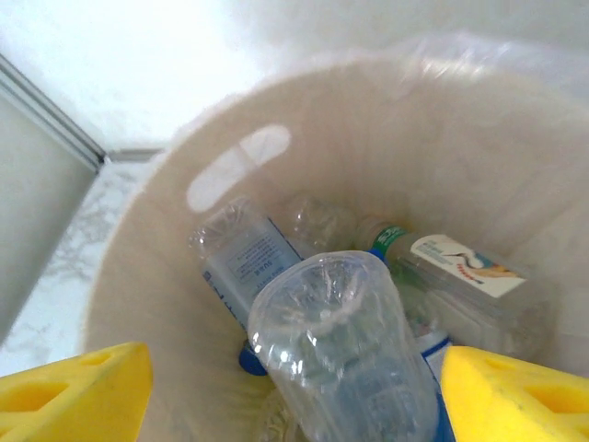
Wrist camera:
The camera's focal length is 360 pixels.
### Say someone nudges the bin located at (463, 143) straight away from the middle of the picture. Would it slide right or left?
Right.

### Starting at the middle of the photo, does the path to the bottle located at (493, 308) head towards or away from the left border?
Away from.

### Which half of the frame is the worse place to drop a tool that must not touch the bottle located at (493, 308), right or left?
Right.

